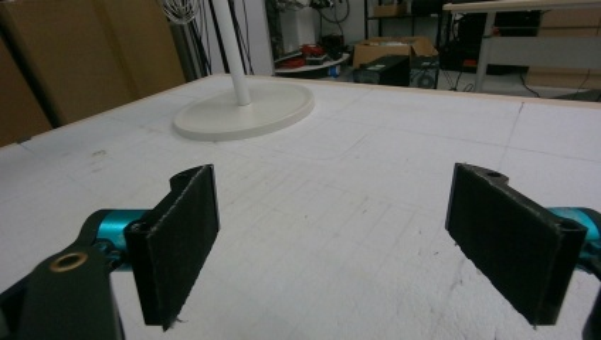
Prompt: Which sits closer to the camera, the spot at pixel (x=416, y=259) or the spot at pixel (x=85, y=170), in this frame? Answer in a sentence.
Response: The spot at pixel (x=416, y=259) is the nearer one.

Prompt: Distance of the spot at pixel (x=264, y=108) from the lens? Tell me briefly.
Response: Roughly 43.0 centimetres from the viewpoint.

Prompt: How far is the spot at pixel (x=36, y=245) from where the picture was taken? Tell me briefly.
Response: Looks like 24.6 centimetres.

Prompt: Can you tell if the spot at pixel (x=125, y=184) is more than 65 centimetres away from the camera?
Response: No

Prompt: Depth to the spot at pixel (x=396, y=234), please. Tell me briefly.
Response: 20.7 centimetres, roughly.

Prompt: depth from camera for the spot at pixel (x=459, y=81)
Answer in a sentence.
Response: The spot at pixel (x=459, y=81) sits about 244.0 centimetres away.

